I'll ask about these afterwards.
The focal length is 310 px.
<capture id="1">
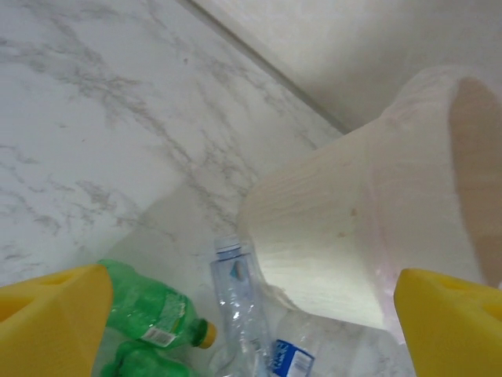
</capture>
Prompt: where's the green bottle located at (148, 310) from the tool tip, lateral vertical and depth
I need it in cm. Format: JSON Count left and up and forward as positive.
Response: {"left_cm": 10, "up_cm": -18, "forward_cm": 13}

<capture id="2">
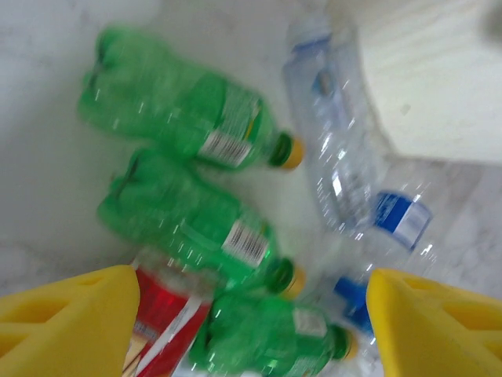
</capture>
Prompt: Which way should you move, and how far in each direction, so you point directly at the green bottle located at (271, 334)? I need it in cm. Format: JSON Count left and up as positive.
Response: {"left_cm": -1, "up_cm": -13}

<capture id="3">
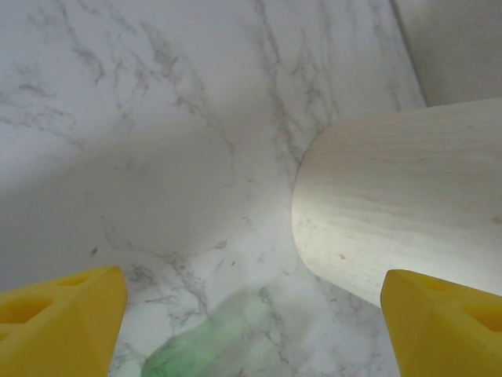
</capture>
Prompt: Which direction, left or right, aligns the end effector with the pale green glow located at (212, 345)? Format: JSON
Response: {"value": "left"}

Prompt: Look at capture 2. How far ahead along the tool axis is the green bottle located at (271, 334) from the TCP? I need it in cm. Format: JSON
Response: {"value_cm": 7}

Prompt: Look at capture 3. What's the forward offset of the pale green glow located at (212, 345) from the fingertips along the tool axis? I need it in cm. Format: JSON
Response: {"value_cm": 12}

